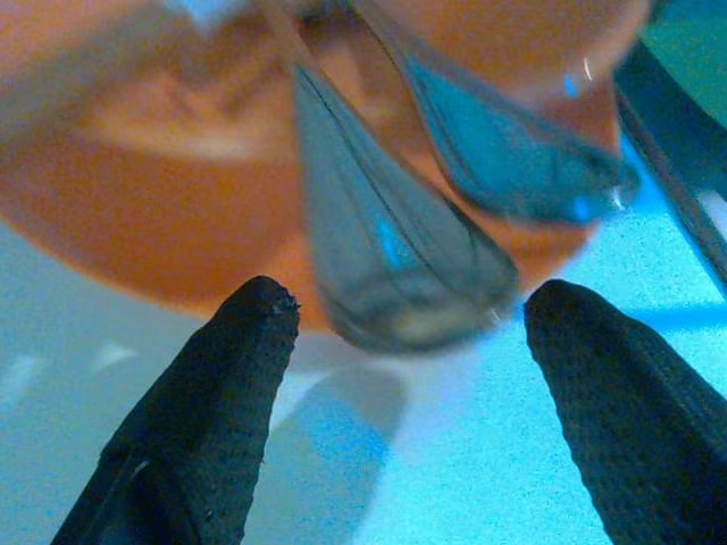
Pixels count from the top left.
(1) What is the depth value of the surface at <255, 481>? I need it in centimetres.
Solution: Maybe 7.9 cm.
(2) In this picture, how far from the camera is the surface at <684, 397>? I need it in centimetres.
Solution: It's 6.3 cm away.
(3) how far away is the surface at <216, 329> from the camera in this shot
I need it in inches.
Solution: Its depth is about 3.1 in.
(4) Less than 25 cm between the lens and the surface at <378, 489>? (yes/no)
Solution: yes
